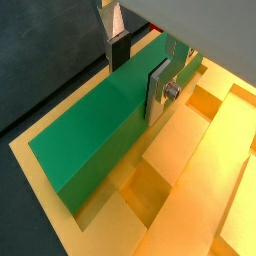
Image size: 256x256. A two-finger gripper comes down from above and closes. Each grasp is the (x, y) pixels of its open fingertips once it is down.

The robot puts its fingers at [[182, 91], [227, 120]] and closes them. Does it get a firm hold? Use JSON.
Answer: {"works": false, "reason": "misses"}

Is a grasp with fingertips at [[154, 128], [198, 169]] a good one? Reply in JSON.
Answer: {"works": true}

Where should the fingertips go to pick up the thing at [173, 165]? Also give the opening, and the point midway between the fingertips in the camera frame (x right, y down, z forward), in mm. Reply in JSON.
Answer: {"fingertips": [[154, 125], [201, 168]], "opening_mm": 55, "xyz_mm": [51, 12, 156]}

